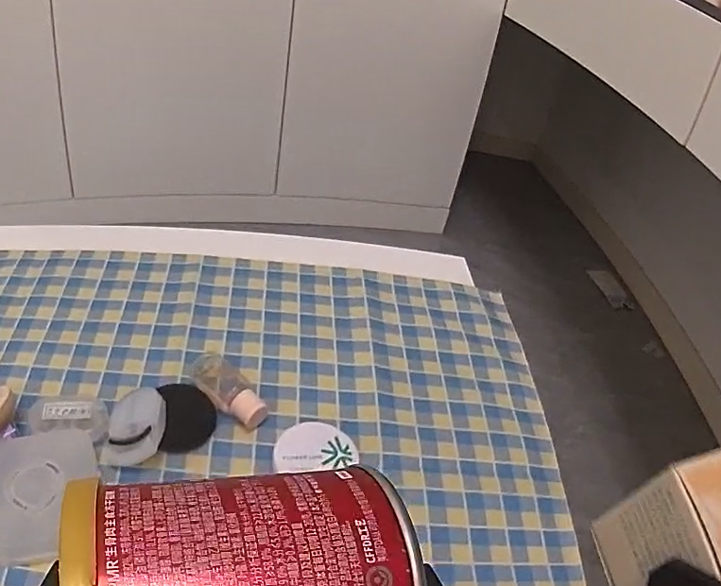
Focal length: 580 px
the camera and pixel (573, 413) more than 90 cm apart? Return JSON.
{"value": true}
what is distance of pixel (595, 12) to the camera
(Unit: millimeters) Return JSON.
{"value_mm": 855}
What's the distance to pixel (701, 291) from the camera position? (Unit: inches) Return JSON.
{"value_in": 51.9}
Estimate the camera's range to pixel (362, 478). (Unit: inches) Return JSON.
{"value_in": 4.2}
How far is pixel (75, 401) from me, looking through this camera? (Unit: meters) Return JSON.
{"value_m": 0.356}
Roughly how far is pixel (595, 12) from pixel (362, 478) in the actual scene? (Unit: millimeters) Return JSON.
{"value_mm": 1006}
